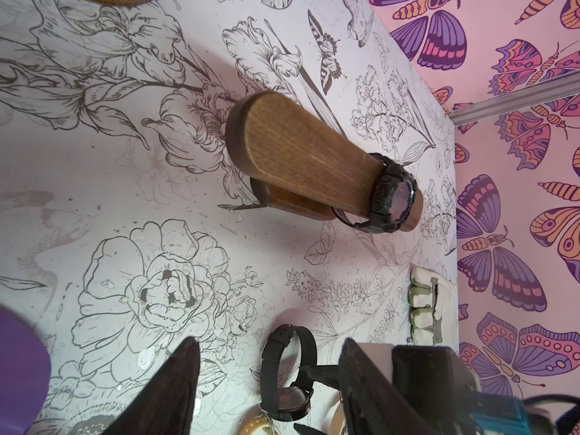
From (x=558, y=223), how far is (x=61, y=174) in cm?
87.6

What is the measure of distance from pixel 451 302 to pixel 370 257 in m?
0.382

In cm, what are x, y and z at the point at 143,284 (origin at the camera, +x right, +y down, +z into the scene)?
(-10.3, 4.4, 16.4)

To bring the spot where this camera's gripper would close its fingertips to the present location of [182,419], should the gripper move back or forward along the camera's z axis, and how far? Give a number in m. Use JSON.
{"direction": "back", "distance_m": 0.035}

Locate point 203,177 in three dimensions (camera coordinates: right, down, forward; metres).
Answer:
(-0.073, -0.031, 0.198)

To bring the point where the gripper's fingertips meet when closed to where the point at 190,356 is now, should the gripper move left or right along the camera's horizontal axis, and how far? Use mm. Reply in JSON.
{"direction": "left", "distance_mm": 25}

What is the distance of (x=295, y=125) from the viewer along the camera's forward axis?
0.153 m

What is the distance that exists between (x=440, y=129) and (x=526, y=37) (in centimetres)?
20.4

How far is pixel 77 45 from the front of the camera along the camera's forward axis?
142 mm

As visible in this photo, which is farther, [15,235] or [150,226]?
[150,226]

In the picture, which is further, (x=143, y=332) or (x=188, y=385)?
(x=143, y=332)

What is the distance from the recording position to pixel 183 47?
191 millimetres

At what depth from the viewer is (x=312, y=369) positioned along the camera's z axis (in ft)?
0.733

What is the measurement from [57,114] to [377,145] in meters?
0.401

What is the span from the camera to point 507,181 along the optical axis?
679 millimetres

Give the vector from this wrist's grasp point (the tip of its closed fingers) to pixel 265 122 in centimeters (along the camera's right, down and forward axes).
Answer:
(-0.7, -10.0, 4.3)

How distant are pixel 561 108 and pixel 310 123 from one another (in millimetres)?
807

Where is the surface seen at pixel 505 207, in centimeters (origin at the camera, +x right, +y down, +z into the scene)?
(54.9, -2.5, 67.2)

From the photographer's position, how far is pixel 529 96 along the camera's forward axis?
65.5 cm

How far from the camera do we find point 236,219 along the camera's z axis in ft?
0.717

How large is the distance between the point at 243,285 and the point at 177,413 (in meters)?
0.163

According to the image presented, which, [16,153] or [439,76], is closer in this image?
[16,153]

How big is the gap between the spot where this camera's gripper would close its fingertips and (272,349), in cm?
14.2

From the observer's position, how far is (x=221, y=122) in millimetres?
212

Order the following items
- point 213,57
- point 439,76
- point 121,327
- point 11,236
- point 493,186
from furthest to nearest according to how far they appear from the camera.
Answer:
point 493,186 → point 439,76 → point 213,57 → point 121,327 → point 11,236

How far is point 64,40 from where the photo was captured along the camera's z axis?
0.453 ft

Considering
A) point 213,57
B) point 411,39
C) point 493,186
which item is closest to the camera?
point 213,57
